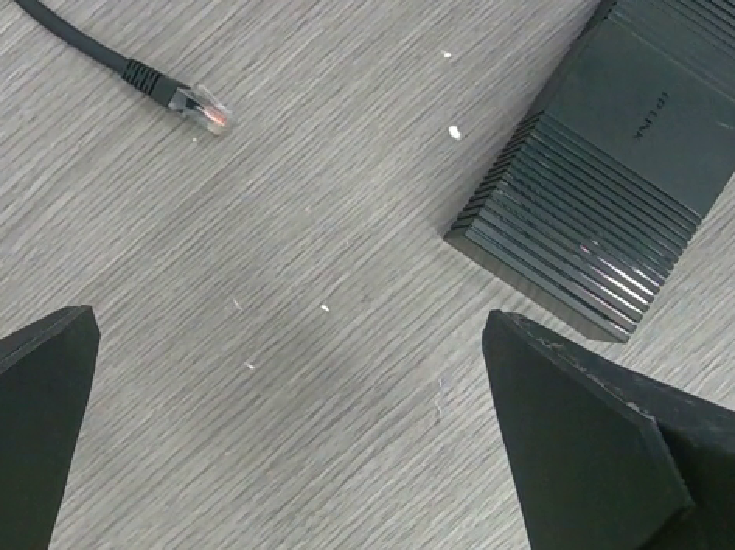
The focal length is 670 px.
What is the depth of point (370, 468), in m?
0.24
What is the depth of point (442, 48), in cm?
25.1
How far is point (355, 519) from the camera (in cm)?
24.3
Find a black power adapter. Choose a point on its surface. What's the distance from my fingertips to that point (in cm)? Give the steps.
Where the fingertips would meet: pixel (287, 326), depth ≈ 14.9 cm
Black power adapter: pixel (609, 173), depth ≈ 22.3 cm
Ahead = object depth − fingertip depth = 22.3 − 14.9 = 7.4 cm
Right of the fingertips ≈ 10.6 cm
Down from the fingertips ≈ -4.2 cm
Total distance = √(ahead² + right² + down²) = √(7.4² + 10.6² + (-4.2)²) = 13.6 cm
